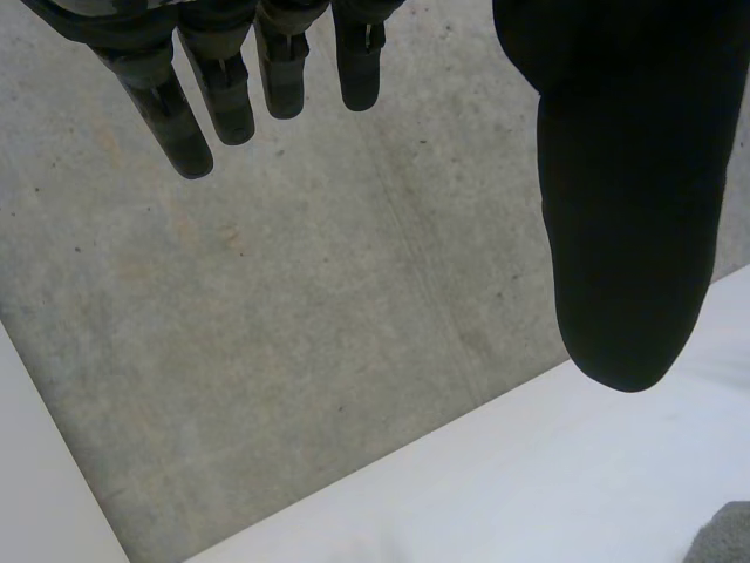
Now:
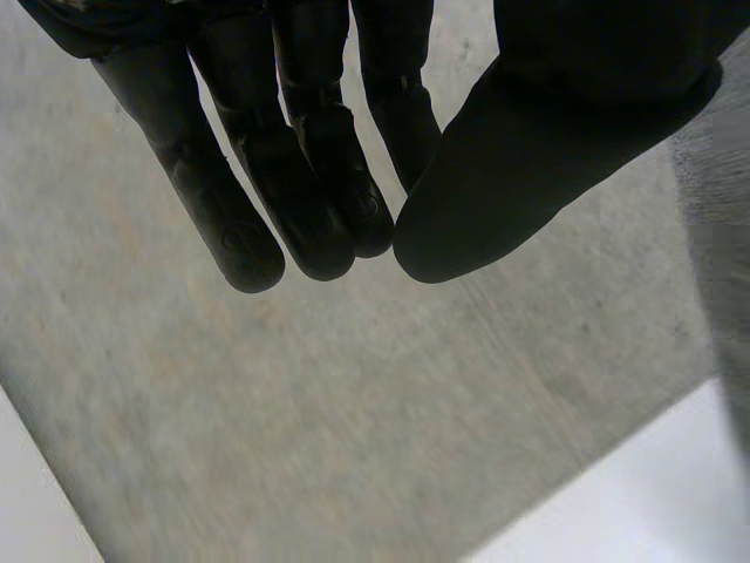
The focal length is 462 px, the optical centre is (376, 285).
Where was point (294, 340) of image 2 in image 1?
[253, 265]
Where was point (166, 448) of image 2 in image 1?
[124, 342]
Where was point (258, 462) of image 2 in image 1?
[206, 365]
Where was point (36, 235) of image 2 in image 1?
[15, 125]
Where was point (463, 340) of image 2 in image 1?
[398, 288]
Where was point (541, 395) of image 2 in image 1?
[454, 343]
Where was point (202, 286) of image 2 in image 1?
[174, 203]
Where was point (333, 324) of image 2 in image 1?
[289, 256]
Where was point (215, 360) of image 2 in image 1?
[178, 271]
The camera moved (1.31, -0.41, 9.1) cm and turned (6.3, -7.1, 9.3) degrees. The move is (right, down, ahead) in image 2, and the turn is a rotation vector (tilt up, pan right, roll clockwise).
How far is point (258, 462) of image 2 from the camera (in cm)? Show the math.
Same point in image 1: (206, 365)
Lens distortion: small
Without the rotation = (206, 365) rotated by (-6.3, 7.1, -9.3) degrees = (283, 437)
Shift in x = 283 − 258 = 25 px
Pixels from centre = 283 − 376 = -93 px
Depth = (focal length × move right − pixels from centre × move ahead) ÷ shift = (462 × 1.31 − (-93) × 9.1) ÷ 25 = (605.22 − (-846.3)) ÷ 25 = 1451.52 ÷ 25 = 58.1 cm
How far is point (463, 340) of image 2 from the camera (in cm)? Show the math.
Same point in image 1: (398, 288)
Lens distortion: small
Without the rotation = (398, 288) rotated by (-6.3, 7.1, -9.3) degrees = (461, 331)
Shift in y = 331 − 340 = -9 px, too small to triangulate
Estimated depth ≈ 61.1 cm
